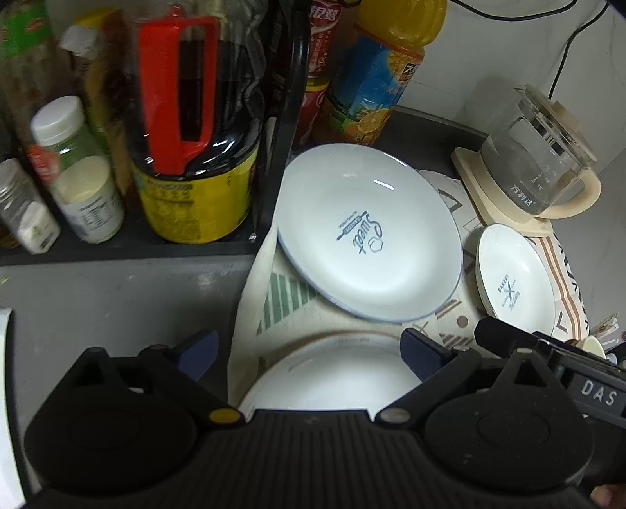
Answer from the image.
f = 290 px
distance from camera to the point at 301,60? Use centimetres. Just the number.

11.2

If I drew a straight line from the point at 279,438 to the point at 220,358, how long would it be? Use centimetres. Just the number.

17.7

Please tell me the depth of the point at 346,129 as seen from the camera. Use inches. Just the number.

11.7

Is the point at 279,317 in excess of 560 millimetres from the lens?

No.

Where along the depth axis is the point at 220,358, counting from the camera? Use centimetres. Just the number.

21.2

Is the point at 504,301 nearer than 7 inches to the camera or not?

No.

